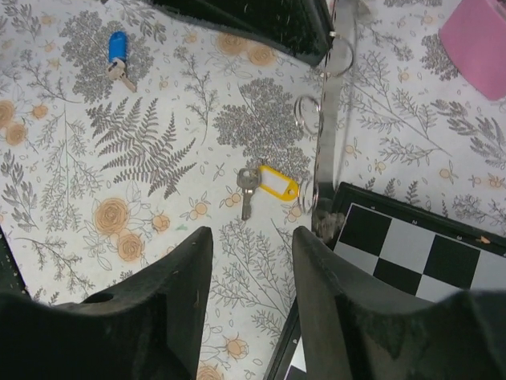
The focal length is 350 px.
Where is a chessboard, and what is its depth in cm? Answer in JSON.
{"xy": [428, 255], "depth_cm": 28.1}
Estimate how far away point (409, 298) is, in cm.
7.7
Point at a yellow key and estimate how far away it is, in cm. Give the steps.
Position in the image: (277, 185)
Endpoints: (260, 175), (296, 195)
Size in the image = √((296 − 260)² + (195 − 175)²) = 41 px
Real size ≈ 4.1 cm
Depth = focal length × real size / size in the image = 350 × 4.1 / 41 = 35.0 cm
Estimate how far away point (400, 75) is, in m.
0.350
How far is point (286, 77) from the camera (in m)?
0.372
